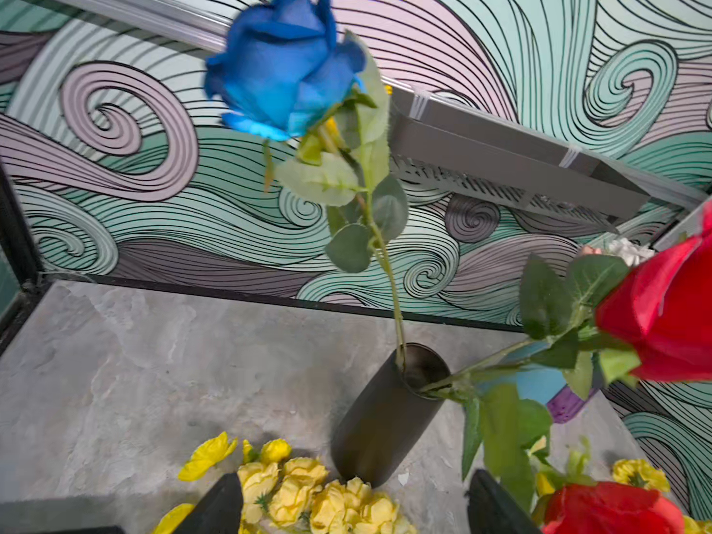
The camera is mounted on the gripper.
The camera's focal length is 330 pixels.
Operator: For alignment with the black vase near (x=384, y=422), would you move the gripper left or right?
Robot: My answer: right.
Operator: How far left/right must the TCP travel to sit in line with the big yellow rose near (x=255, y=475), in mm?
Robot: 116 millimeters to the left, approximately.
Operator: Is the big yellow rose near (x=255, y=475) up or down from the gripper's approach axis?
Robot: Go down.
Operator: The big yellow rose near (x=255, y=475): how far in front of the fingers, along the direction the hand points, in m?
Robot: Roughly 0.190 meters ahead of the tips.
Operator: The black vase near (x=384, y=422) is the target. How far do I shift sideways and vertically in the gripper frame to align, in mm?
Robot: The gripper should go 34 millimeters to the right and 201 millimeters down.
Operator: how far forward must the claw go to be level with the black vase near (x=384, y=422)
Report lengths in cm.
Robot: 21.0 centimeters from the fingertips.
